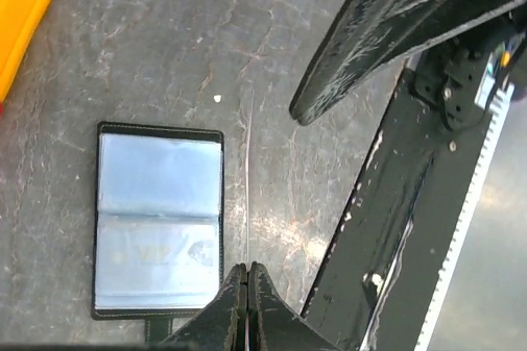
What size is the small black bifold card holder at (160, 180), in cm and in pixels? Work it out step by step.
Physical span ≈ 15.7 cm
Edges: (156, 317), (162, 127)
Span in pixels = √((162 - 156)² + (317 - 127)²) = 190 px
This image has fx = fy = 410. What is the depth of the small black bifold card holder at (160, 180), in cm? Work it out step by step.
Distance = focal length × physical span / span in pixels = 410 × 15.7 / 190 = 33.9 cm
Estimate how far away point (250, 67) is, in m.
0.373
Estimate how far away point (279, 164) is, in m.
0.370
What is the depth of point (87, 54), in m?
0.336
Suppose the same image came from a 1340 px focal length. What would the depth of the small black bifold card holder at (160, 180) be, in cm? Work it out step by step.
Distance = focal length × physical span / span in pixels = 1340 × 15.7 / 190 = 110.7 cm
